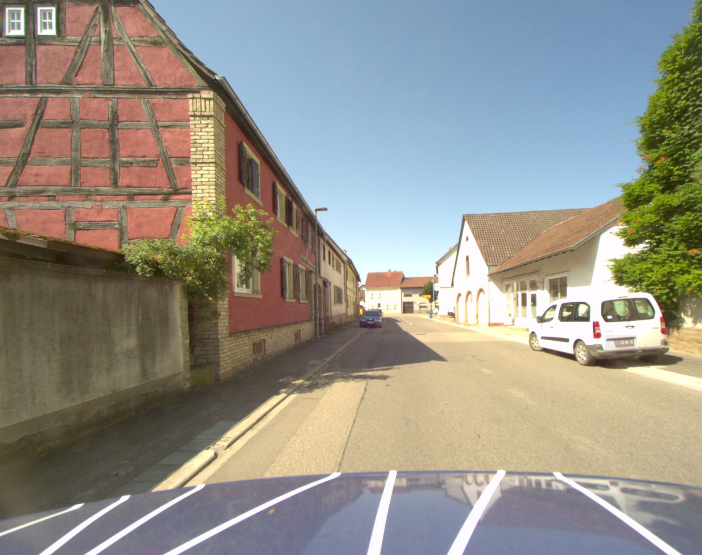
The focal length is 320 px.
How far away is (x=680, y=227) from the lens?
7.46 metres

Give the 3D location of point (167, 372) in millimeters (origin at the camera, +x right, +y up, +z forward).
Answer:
(-3021, -1609, 5669)

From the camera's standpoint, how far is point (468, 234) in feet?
93.6

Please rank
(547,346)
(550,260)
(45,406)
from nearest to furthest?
1. (45,406)
2. (547,346)
3. (550,260)

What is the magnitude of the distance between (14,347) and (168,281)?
2.47 metres

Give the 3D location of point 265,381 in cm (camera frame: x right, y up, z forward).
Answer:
(-194, -240, 746)

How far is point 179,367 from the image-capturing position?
6.01 m

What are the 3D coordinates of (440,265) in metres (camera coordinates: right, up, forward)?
(13.78, 1.84, 47.80)

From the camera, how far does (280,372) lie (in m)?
8.51

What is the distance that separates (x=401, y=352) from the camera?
11503mm

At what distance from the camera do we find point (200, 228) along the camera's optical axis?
705cm

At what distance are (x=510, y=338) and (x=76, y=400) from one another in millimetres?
15058

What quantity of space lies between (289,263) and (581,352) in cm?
1015

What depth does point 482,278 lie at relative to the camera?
80.2 feet

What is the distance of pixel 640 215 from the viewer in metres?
8.53

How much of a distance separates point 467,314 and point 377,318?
972cm

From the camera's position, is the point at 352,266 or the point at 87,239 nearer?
the point at 87,239

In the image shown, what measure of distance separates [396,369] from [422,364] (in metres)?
1.06

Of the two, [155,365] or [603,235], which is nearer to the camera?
[155,365]

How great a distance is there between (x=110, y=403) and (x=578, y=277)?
54.3ft

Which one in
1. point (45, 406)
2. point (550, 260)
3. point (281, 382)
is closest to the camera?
point (45, 406)

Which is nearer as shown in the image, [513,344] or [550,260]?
[513,344]

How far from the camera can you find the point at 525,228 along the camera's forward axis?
25559 mm
